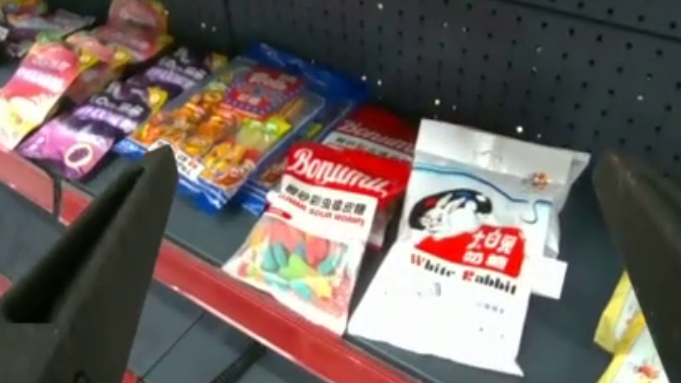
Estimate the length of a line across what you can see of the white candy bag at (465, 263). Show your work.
Real span ≈ 20.3 cm
Edge pixels: (442, 357), (497, 136)
Apparent span = √((497 − 442)² + (357 − 136)²) = 228 px
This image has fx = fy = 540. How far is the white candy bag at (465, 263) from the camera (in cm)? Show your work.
Depth = focal length × real span / apparent span = 540 × 20.3 / 228 = 48.1 cm
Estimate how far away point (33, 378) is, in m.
0.07
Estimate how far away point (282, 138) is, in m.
0.57
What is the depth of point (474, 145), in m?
0.50
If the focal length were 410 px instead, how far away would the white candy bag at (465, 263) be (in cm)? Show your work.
Depth = focal length × real span / apparent span = 410 × 20.3 / 228 = 36.5 cm
